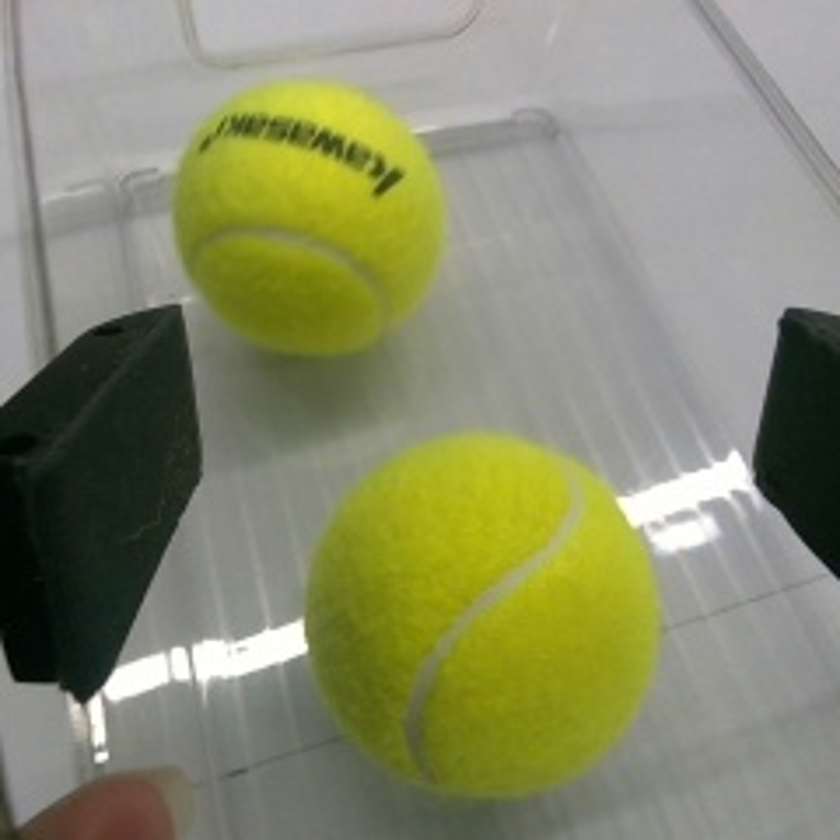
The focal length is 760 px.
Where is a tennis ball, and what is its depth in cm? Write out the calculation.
Pixel: (477, 586)
Edges: (481, 435), (481, 796)
Apparent size = 796 - 435 = 361 px
Real size ≈ 6.2 cm
Distance = focal length · real size / apparent size = 760 · 6.2 / 361 = 13.1 cm
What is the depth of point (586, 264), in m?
0.23
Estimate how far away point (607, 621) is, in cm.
12.5
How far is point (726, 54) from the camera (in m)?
0.29
